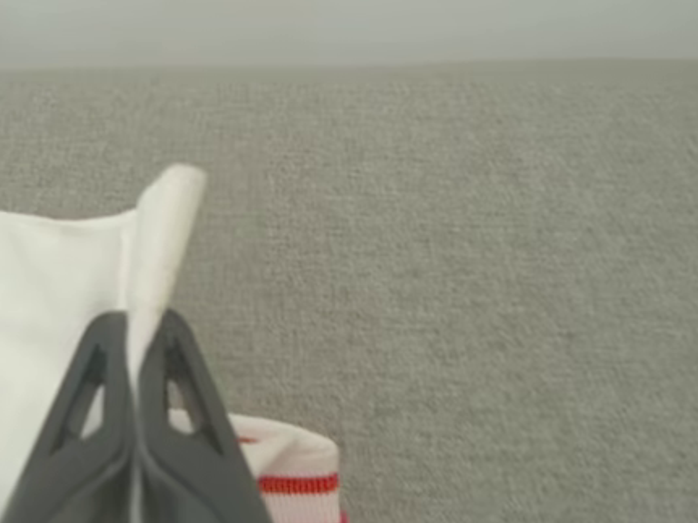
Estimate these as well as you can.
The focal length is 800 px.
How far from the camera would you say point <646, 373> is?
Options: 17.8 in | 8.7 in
8.7 in
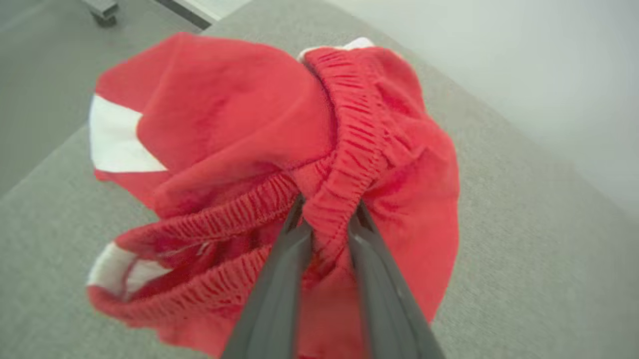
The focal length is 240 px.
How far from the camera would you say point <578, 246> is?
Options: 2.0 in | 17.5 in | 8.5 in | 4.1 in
8.5 in
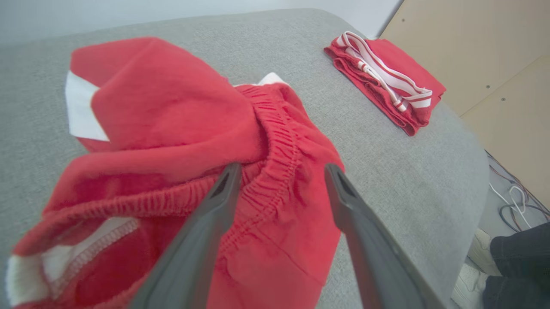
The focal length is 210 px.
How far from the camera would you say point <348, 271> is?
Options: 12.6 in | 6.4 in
6.4 in
